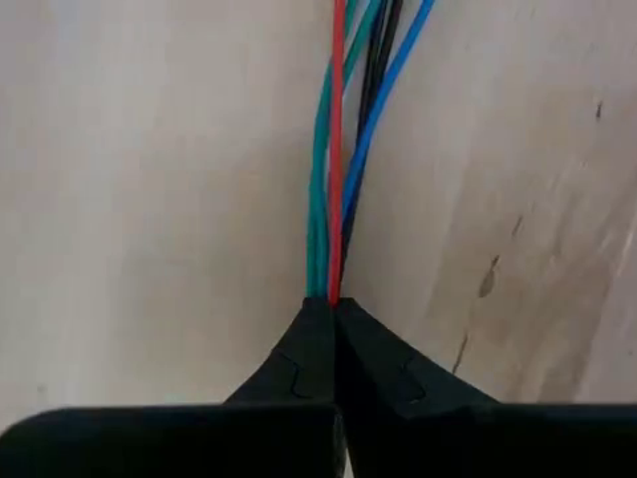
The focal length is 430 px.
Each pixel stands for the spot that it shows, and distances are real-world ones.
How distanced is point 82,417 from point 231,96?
0.351ft

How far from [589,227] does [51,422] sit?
147mm

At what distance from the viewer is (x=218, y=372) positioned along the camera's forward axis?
131 mm

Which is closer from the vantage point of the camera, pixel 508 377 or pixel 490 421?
pixel 490 421

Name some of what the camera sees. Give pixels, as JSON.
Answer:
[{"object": "bunched cables", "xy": [331, 271]}]

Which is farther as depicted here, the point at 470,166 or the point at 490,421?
the point at 470,166

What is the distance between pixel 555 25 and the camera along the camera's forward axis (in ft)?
0.422

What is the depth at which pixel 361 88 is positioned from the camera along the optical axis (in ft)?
0.409

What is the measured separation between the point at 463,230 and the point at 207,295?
0.263 ft

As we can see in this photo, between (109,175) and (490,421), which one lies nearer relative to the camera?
(490,421)

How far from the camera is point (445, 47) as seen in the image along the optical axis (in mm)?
127

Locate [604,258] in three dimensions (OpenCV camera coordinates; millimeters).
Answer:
(88, 6, 136)

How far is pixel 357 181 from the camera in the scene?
0.413 feet

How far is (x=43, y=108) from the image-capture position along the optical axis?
0.399 feet

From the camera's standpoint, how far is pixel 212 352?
0.131 m

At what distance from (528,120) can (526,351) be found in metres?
0.071

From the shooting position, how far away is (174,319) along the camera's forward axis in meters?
0.129

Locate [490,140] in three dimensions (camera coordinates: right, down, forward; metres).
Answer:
(0.051, -0.029, 0.130)
